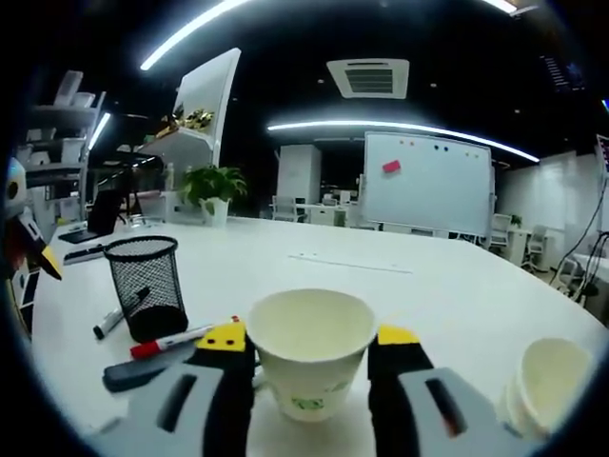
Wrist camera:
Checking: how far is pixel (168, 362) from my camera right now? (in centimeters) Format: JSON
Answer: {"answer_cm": 10.6}
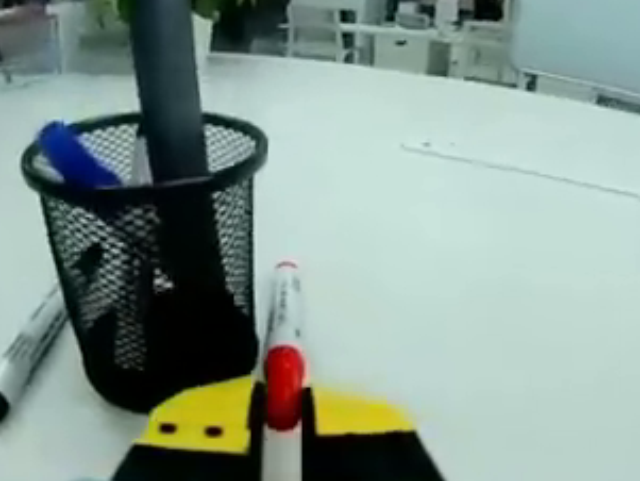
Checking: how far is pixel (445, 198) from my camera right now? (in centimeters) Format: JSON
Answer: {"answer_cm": 36.4}
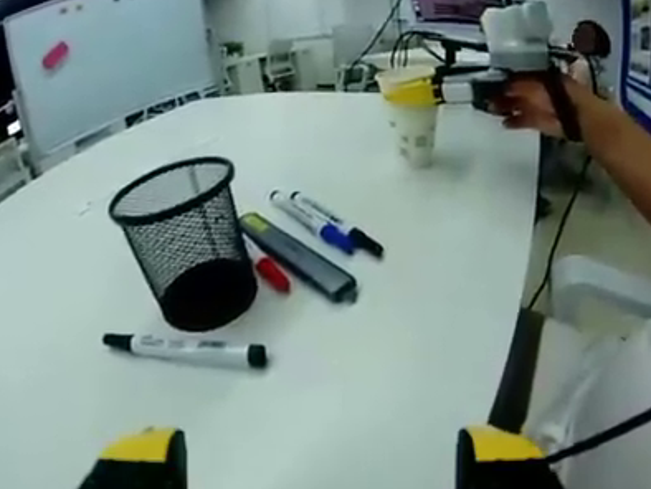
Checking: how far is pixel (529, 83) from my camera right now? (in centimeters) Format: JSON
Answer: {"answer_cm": 29.1}
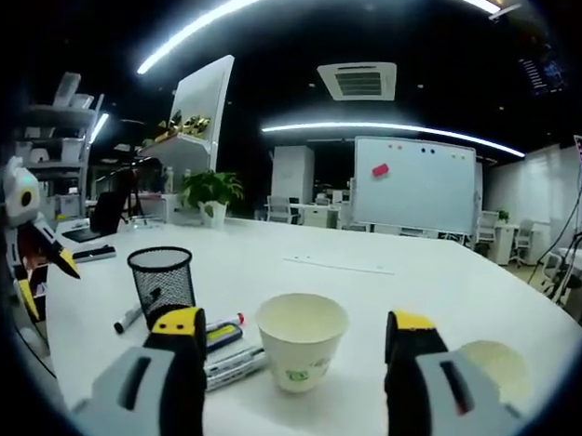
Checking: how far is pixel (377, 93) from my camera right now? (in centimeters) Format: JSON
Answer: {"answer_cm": 212.3}
